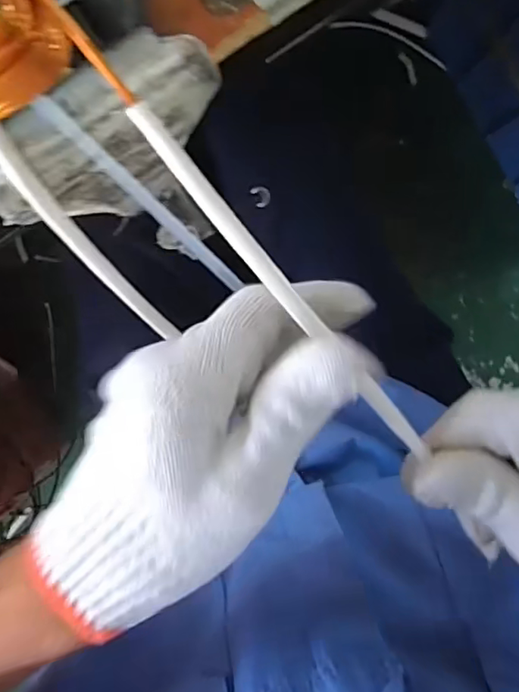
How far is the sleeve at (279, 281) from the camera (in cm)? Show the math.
Edges: (132, 105), (423, 457)
Actual size ≈ 17.0 cm
Size in pixels = √((423 - 132)² + (457 - 105)²) = 457 px
Focal length ≈ 570 px
Depth = focal length × actual size / size in pixels = 570 × 17.0 / 457 = 21.2 cm
